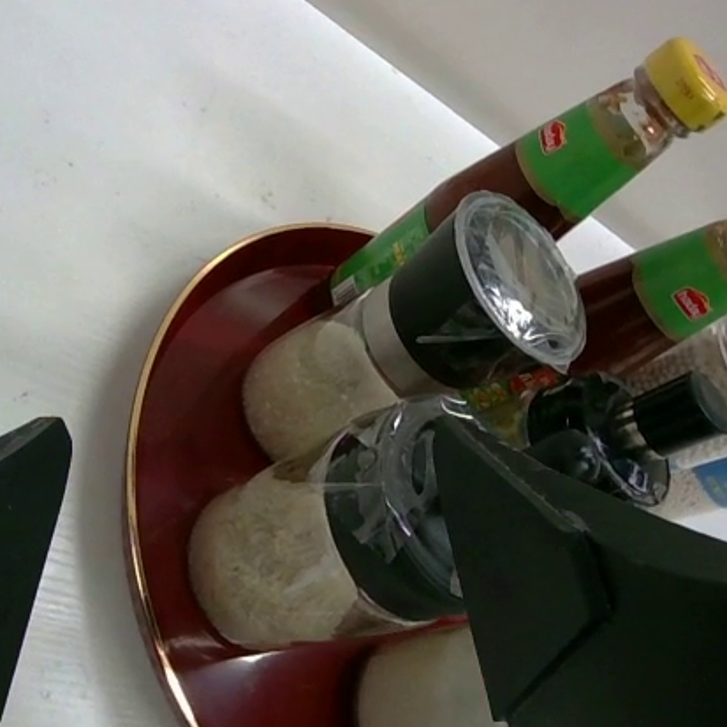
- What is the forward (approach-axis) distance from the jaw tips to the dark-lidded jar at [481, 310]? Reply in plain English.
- To be level with the dark-lidded jar at [481, 310], the gripper must still advance 2.2 inches.
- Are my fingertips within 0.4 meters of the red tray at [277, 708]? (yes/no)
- yes
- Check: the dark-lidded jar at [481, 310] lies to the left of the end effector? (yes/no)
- no
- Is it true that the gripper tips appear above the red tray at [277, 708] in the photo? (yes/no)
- Yes.
